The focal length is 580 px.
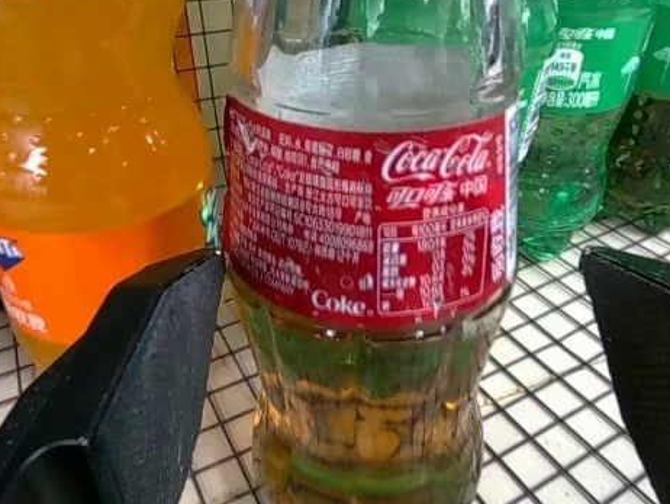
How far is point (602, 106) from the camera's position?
0.193 meters

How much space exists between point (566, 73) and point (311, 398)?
140mm

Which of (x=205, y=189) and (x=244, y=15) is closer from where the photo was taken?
(x=244, y=15)

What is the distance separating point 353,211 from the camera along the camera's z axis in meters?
0.087

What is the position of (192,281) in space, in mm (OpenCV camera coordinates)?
(-23, 5, 96)

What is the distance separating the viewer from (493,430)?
0.168 m

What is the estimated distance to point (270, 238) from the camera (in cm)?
9.3

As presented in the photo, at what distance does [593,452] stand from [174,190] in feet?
0.438

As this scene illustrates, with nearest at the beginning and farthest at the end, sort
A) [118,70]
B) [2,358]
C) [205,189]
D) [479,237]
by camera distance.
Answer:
[479,237], [118,70], [205,189], [2,358]

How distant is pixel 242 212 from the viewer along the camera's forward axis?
0.098 meters

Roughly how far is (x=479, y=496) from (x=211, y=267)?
0.316 ft

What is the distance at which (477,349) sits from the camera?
107 millimetres

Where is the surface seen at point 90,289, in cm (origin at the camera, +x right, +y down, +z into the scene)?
(-5.7, 0.9, 13.6)

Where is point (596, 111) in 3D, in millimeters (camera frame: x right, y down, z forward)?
(91, -49, 193)

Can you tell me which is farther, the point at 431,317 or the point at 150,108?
the point at 150,108

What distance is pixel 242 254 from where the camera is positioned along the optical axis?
0.100 metres

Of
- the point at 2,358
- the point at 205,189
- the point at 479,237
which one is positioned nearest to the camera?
the point at 479,237

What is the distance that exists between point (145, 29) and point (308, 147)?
62 millimetres

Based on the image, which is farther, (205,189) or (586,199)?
(586,199)

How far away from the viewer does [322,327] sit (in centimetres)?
9.4

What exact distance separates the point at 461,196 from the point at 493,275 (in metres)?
0.017

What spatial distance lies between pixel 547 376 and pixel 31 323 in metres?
0.151

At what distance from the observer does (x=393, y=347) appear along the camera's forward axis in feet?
0.316
